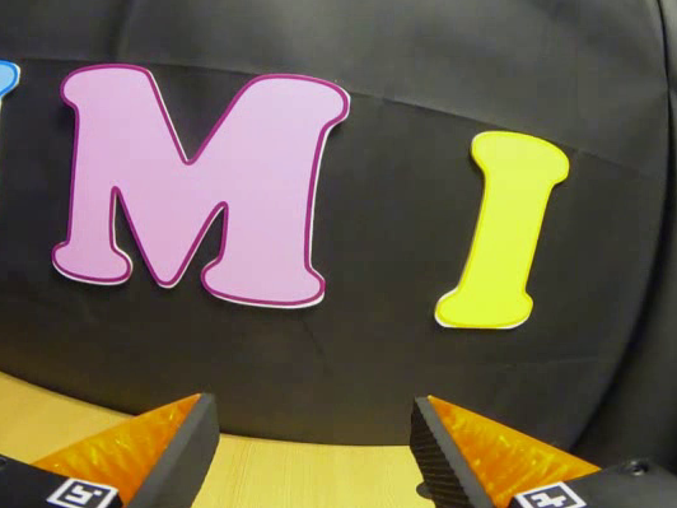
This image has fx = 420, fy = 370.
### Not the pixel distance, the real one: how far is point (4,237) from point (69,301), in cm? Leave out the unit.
14.6

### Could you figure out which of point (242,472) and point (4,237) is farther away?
point (242,472)

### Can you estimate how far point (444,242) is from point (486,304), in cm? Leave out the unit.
12.5

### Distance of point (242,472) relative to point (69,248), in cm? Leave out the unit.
44.5

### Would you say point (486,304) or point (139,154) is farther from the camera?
point (486,304)

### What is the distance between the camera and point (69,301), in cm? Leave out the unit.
48.1

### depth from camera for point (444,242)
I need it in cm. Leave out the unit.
50.8

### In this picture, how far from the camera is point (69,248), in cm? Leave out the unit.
45.5

